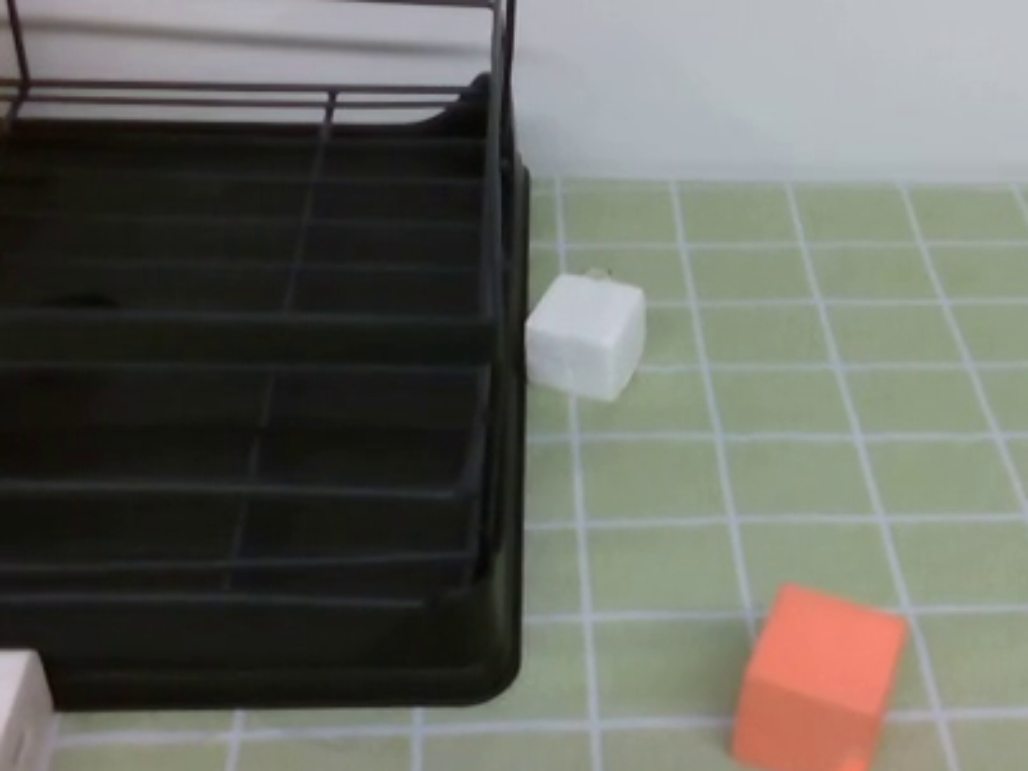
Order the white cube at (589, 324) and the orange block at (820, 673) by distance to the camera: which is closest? orange block
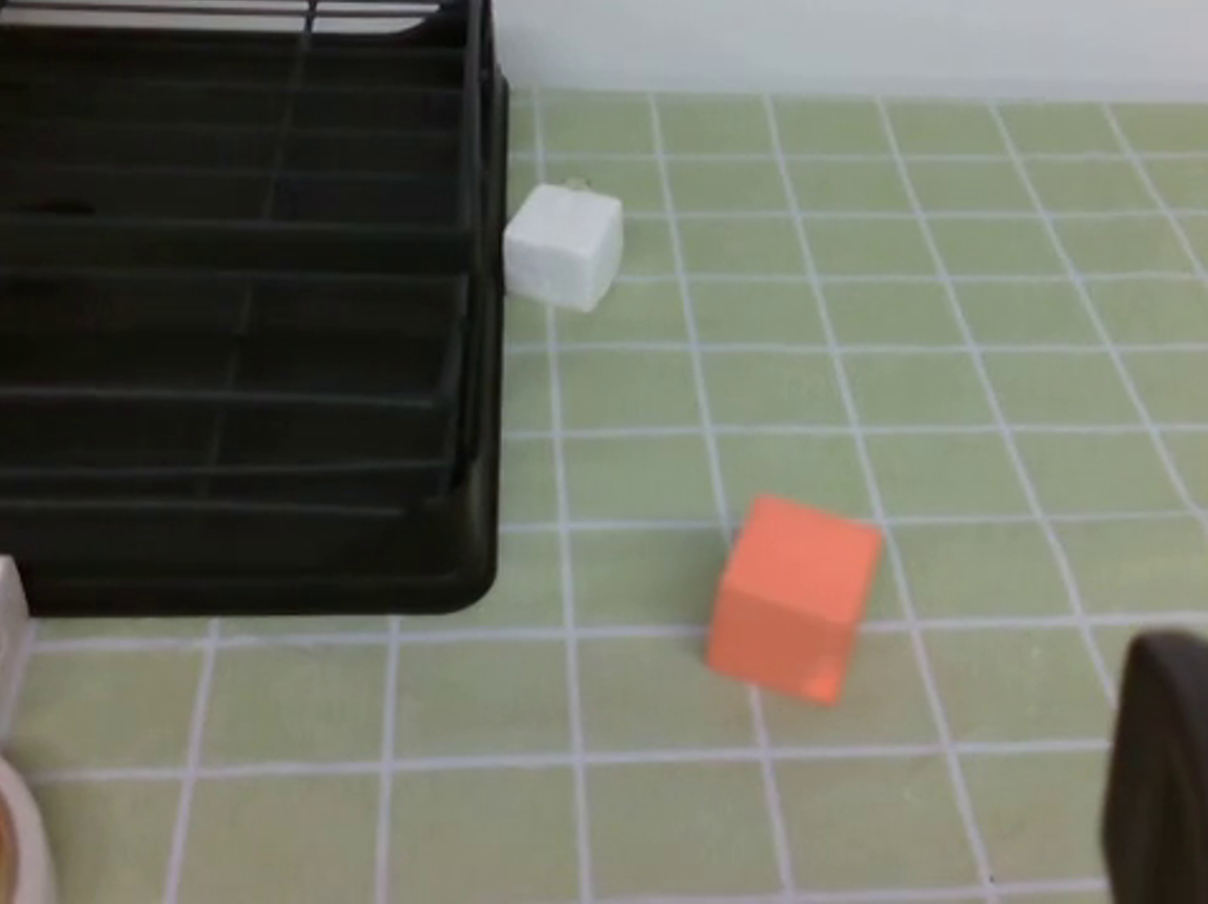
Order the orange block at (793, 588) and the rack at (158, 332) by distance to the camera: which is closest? orange block
